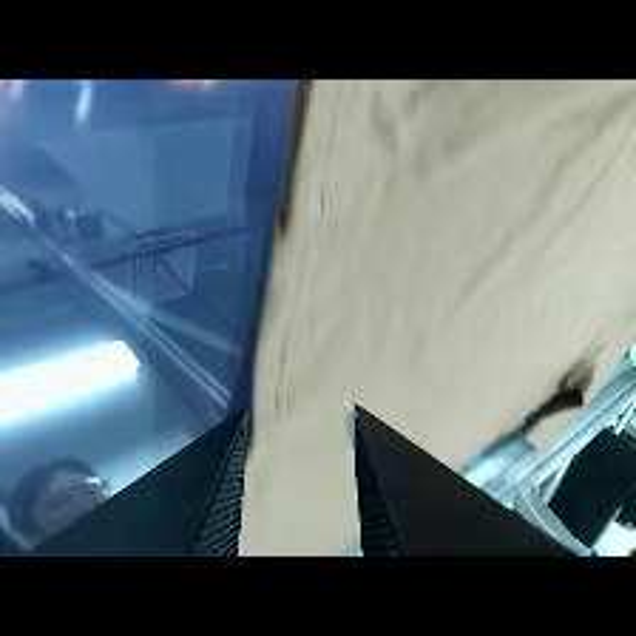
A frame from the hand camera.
Depth check: which is nearer the camera, the spot at pixel (523, 467) or the spot at pixel (265, 197)?
The spot at pixel (265, 197)

Please tell me whether the spot at pixel (117, 438) or the spot at pixel (126, 259) is farther from the camera.
The spot at pixel (117, 438)

Is the spot at pixel (555, 396) set back farther from the camera than the spot at pixel (211, 308)?
Yes

